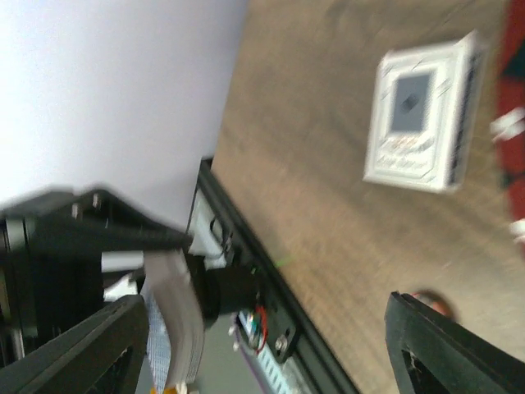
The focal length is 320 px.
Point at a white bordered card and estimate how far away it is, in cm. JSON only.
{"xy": [427, 85], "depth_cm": 20.5}
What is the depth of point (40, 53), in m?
0.444
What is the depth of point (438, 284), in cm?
21.8
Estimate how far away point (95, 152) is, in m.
0.547
